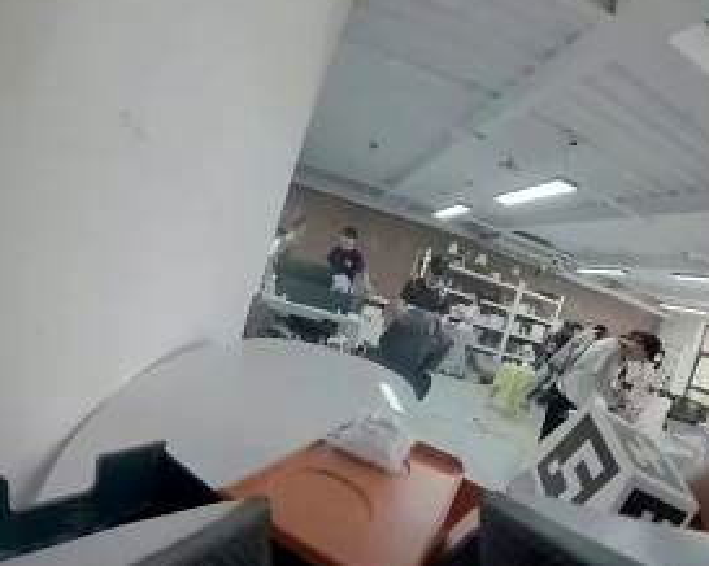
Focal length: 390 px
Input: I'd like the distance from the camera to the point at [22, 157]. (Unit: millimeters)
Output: 204 millimeters
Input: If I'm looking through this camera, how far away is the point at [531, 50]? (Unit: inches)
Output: 80.8 inches
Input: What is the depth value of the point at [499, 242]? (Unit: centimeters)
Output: 443.4 centimeters
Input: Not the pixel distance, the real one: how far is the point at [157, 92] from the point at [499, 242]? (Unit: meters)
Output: 4.503 meters
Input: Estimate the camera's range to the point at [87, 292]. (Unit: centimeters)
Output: 33.9 centimeters
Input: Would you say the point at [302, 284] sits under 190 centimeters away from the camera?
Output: nope
